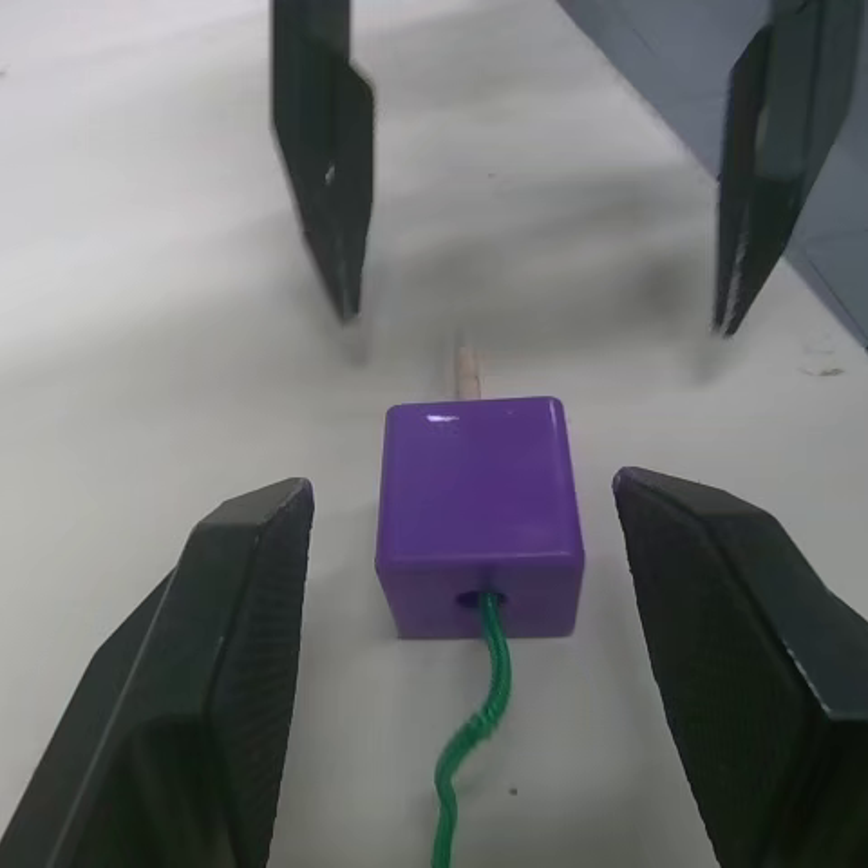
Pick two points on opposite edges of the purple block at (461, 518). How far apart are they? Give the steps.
Real size ≈ 2.8 cm
Edges: (379, 520), (578, 516)
Apparent size = sqrt((578 - 379)^2 + (520 - 516)^2) = 199 px
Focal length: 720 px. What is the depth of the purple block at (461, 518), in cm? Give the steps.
Depth = focal length * real size / apparent size = 720 * 2.8 / 199 = 10.1 cm
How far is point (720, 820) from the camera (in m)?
0.07
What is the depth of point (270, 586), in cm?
7.4
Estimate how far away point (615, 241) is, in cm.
16.8
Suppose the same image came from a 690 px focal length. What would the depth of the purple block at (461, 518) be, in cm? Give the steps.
Depth = focal length * real size / apparent size = 690 * 2.8 / 199 = 9.7 cm
